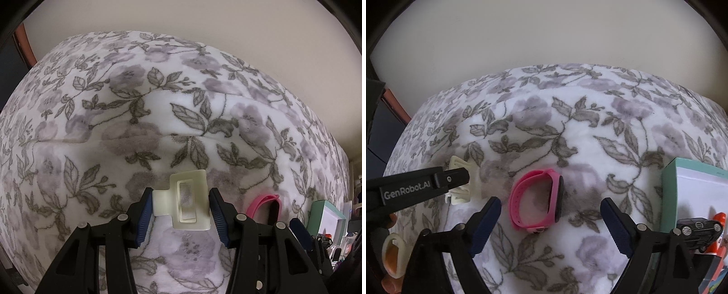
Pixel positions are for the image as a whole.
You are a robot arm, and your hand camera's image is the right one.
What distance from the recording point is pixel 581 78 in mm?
230

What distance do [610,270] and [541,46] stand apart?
1.400 feet

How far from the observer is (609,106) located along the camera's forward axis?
0.179m

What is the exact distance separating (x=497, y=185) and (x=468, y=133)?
12.4 centimetres

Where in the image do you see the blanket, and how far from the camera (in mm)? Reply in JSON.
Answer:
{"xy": [569, 126], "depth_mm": 174}

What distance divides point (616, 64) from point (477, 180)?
371 millimetres

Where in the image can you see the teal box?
(670,192)

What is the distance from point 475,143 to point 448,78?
482mm

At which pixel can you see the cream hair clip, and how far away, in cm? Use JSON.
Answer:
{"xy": [460, 196], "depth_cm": 13.0}

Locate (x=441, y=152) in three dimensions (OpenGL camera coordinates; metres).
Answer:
(-0.206, 0.012, -0.208)

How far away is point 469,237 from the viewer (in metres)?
0.061

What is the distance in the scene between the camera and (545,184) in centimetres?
14.4

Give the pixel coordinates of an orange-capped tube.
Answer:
(719, 218)

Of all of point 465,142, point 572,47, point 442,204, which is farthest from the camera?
point 572,47

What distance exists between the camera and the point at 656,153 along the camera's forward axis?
0.437ft

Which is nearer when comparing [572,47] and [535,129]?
[535,129]

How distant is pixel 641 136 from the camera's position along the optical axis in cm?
14.7

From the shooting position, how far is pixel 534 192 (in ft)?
0.466

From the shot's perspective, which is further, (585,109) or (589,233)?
(585,109)

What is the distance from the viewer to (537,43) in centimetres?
25.7

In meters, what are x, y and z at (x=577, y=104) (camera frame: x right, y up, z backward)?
(0.040, 0.081, -0.191)

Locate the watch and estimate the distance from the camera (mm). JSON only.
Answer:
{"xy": [538, 201], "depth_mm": 136}

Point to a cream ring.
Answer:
(393, 255)
